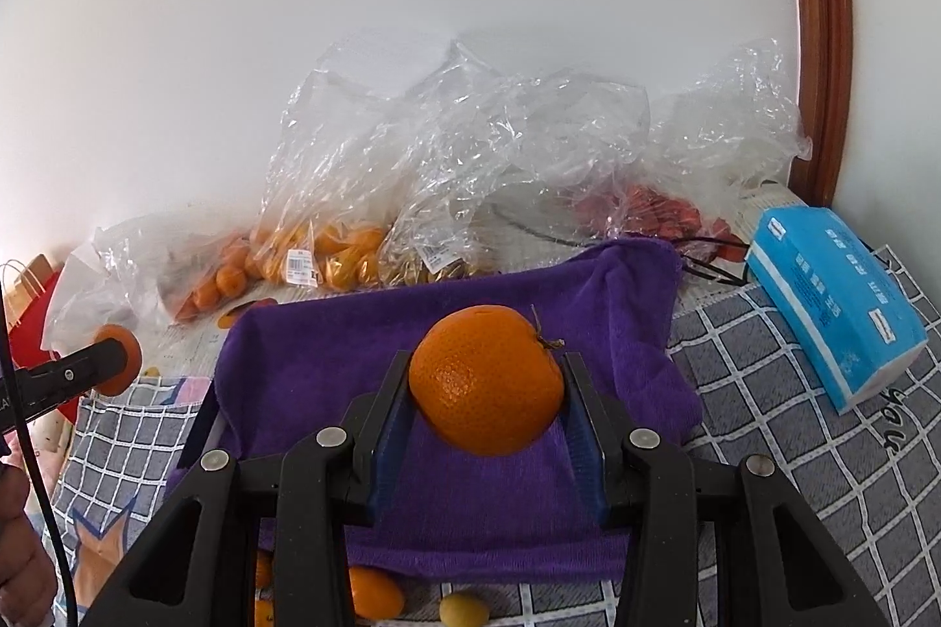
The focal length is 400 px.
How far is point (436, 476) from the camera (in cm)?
21.5
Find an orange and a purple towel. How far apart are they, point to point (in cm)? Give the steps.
Orange: at (486, 382), depth ≈ 9.2 cm
Purple towel: at (493, 520), depth ≈ 18.7 cm
Offset across the image ≈ 11.4 cm
Depth offset = 18.7 - 9.2 = 9.5 cm
Distance = √(offset across the image² + depth offset²) = √(11.4² + 9.5²) = 14.8 cm
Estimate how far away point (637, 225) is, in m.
0.33
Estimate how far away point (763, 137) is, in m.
0.31
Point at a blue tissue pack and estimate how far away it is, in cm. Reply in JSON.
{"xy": [821, 303], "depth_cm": 19.2}
